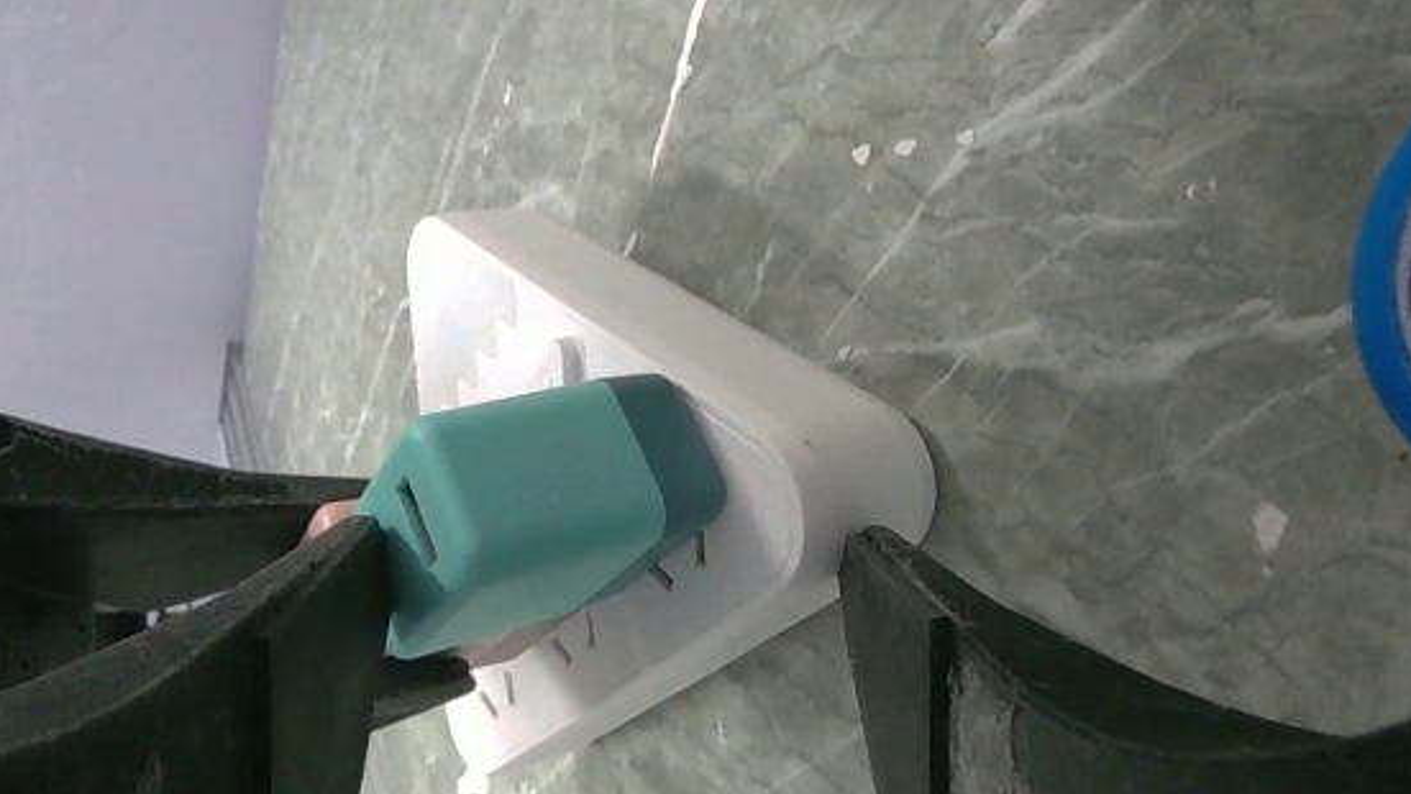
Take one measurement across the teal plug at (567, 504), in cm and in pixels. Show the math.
Actual size ~ 4.9 cm
Edges: (391, 543), (719, 472)
Apparent size = sqrt((719 - 391)**2 + (543 - 472)**2) = 336 px
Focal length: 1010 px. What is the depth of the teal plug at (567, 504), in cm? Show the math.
Depth = focal length * actual size / apparent size = 1010 * 4.9 / 336 = 14.7 cm
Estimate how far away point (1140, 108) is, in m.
0.13
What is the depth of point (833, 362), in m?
0.18
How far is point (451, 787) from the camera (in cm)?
34.8
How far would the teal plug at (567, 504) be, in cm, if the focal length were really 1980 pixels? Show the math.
Depth = focal length * actual size / apparent size = 1980 * 4.9 / 336 = 28.9 cm
